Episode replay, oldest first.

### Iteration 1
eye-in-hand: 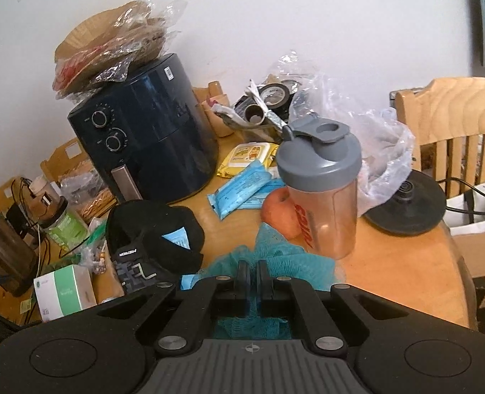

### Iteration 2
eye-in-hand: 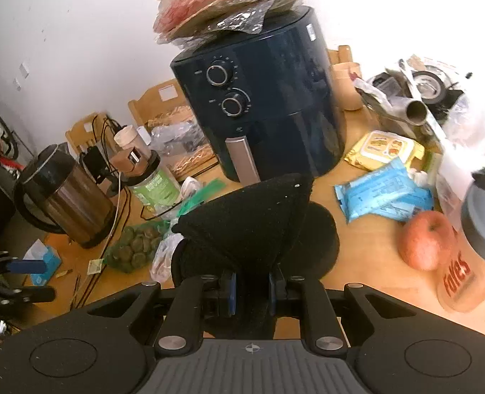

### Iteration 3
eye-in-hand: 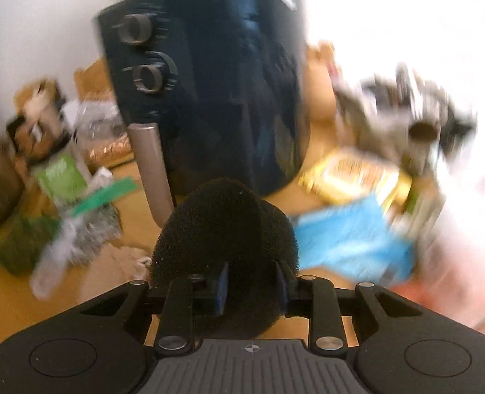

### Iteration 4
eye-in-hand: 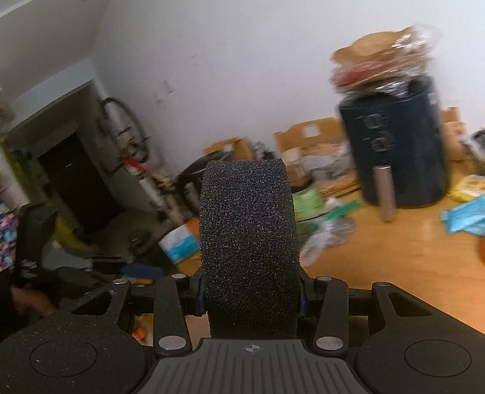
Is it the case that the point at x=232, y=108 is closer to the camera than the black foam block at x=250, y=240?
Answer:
Nope.
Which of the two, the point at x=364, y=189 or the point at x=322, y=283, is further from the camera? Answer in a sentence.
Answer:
Looking at the point at x=364, y=189 and the point at x=322, y=283, the one further back is the point at x=364, y=189.
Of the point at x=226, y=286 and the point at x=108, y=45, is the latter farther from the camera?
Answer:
Yep.
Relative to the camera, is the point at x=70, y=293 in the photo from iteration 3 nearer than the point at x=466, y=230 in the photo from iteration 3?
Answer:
Nope.
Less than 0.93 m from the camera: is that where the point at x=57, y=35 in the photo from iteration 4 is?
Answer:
Nope.
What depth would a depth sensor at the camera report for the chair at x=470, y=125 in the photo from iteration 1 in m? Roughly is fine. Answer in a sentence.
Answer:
Along the camera's viewing axis, the chair at x=470, y=125 in the photo from iteration 1 is 0.37 m out.
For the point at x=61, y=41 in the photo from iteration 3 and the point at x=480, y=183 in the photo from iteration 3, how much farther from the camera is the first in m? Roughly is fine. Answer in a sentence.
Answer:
From the camera, the point at x=61, y=41 in the photo from iteration 3 is more distant than the point at x=480, y=183 in the photo from iteration 3 by 0.48 m.
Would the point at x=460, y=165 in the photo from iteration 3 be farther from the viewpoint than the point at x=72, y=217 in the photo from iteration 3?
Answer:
Nope.
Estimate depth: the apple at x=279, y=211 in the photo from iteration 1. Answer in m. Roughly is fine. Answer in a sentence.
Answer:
From the lens, the apple at x=279, y=211 in the photo from iteration 1 is about 0.37 m away.
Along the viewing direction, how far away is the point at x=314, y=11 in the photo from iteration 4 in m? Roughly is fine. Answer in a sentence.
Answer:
The depth of the point at x=314, y=11 in the photo from iteration 4 is 0.74 m.
